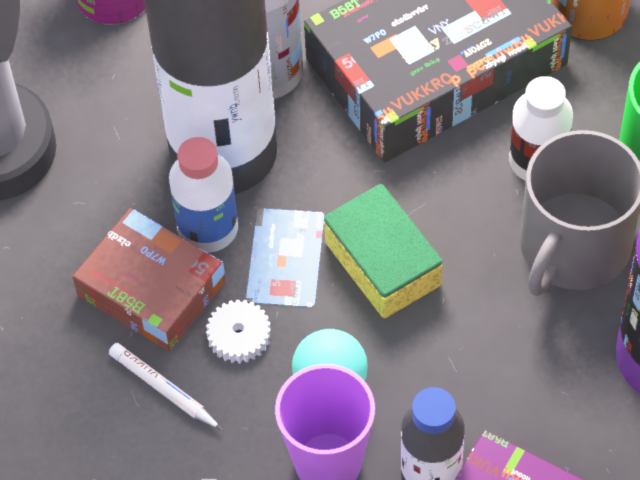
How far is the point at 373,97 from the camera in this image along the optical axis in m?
1.678

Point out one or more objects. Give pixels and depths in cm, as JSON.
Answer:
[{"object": "box", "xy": [149, 278], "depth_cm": 162.6}, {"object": "mug", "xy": [584, 197], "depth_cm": 168.5}]

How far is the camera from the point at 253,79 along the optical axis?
1.584 metres

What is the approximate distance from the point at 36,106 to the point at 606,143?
0.459 meters

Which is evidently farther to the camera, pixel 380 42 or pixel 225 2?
pixel 380 42

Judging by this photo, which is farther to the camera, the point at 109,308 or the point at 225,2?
the point at 109,308

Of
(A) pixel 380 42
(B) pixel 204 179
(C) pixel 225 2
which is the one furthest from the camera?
(A) pixel 380 42

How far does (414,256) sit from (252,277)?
0.436ft

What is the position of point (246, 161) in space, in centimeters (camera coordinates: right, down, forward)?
(-5.8, -6.2, 166.7)

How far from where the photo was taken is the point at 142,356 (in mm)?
1628

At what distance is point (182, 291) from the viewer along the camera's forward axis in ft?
5.314

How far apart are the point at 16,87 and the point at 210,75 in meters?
0.233

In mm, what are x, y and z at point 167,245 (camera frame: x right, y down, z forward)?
(-119, 4, 1641)

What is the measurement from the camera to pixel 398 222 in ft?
5.369

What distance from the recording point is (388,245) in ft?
5.336

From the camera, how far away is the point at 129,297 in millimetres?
1618

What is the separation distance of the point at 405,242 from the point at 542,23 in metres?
0.227

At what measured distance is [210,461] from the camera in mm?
1582
